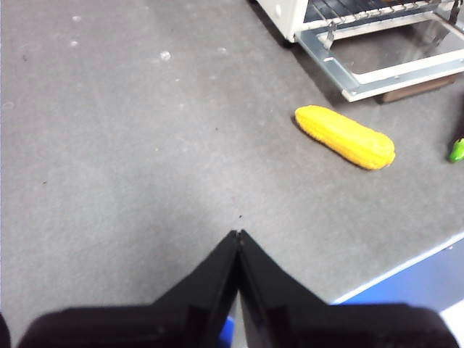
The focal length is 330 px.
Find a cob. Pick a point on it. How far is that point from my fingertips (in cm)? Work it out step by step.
Where the fingertips would meet: pixel (240, 253), depth ~ 12.3 cm
Cob: pixel (346, 135), depth ~ 40.6 cm
Ahead = object depth - fingertip depth = 40.6 - 12.3 = 28.3 cm
Right of the fingertips ~ 13.3 cm
Down from the fingertips ~ -7.8 cm
Distance = sqrt(ahead**2 + right**2 + down**2) = sqrt(28.3**2 + 13.3**2 + (-7.8)**2) = 32.2 cm
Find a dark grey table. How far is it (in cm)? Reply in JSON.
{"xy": [131, 145], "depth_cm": 42.5}
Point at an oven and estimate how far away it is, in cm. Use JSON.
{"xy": [286, 11], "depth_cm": 50.0}
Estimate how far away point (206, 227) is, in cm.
36.9
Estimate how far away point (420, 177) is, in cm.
42.2
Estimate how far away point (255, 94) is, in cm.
49.0
